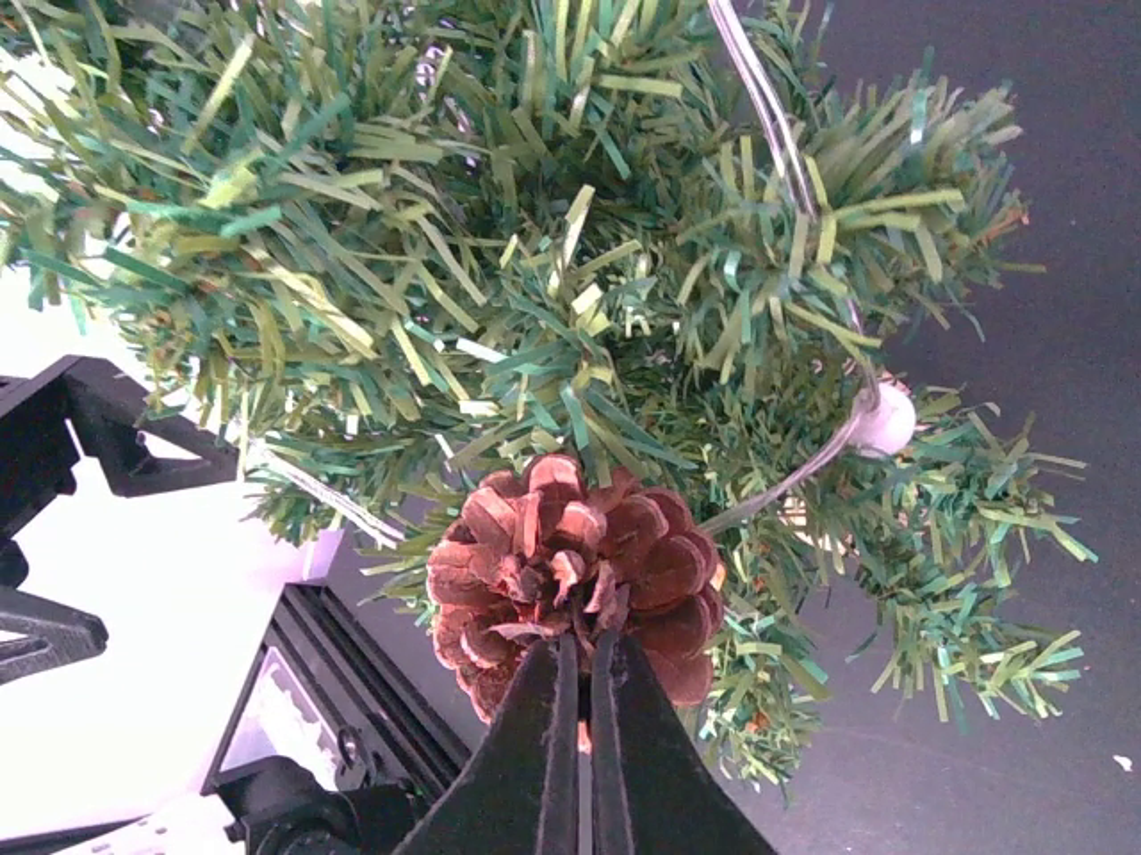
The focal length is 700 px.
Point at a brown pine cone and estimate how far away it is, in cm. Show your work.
Pixel: (544, 556)
Opposite edges: (430, 594), (713, 572)
Span in the image = √((713 - 430)² + (594 - 572)²) = 284 px
Physical span ≈ 4.2 cm
Distance = focal length × physical span / span in the image = 700 × 4.2 / 284 = 10.4 cm
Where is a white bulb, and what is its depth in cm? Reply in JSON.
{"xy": [894, 431], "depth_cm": 13.8}
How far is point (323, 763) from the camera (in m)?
0.627
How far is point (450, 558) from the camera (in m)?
0.103
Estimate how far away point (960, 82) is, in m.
0.390
